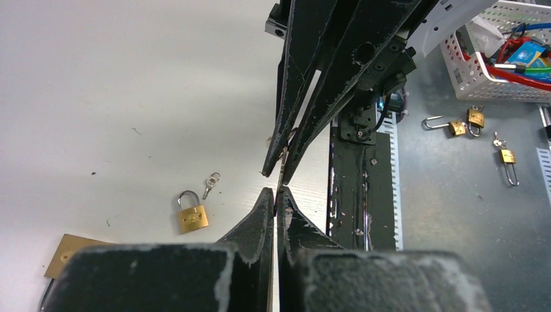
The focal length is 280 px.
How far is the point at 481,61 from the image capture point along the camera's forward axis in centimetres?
52.3

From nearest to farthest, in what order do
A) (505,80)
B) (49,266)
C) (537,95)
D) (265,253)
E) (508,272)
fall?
(265,253) < (49,266) < (508,272) < (505,80) < (537,95)

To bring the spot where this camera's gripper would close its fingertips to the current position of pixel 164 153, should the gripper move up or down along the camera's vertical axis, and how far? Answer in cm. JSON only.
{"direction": "up", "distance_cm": 2.4}

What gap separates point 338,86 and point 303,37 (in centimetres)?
2.7

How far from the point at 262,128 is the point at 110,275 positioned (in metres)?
0.443

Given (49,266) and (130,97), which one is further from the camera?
(130,97)

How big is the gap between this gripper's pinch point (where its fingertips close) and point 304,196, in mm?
303

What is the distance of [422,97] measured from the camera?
573 mm

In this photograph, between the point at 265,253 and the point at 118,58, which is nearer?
the point at 265,253

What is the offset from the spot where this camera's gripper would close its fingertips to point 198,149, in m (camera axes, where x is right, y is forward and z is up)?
(-0.124, 0.284, 0.031)

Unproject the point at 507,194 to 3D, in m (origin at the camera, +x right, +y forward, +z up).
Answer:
(0.440, 0.537, -0.073)

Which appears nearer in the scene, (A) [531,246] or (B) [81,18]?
(B) [81,18]

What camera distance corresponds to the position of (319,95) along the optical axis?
0.436 feet

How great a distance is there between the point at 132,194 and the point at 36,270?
0.134 metres

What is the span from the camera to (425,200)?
1.612 feet

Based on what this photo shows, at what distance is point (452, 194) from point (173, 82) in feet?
1.732

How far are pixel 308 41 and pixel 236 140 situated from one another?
34.0cm

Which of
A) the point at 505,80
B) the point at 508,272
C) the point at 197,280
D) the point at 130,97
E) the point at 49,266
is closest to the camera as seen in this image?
the point at 197,280

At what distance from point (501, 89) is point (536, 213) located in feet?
0.823

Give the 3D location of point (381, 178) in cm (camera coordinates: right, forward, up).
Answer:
(17.6, 48.4, -3.7)

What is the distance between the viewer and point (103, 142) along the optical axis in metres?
0.405

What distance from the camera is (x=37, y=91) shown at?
0.408 metres

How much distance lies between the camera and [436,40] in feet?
1.227

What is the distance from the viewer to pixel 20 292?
0.327 metres

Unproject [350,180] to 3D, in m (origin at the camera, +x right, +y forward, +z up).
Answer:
(0.119, 0.472, -0.039)

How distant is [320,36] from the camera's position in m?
0.121

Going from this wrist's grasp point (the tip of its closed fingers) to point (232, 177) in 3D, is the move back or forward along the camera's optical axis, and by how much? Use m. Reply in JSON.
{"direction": "forward", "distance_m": 0.281}
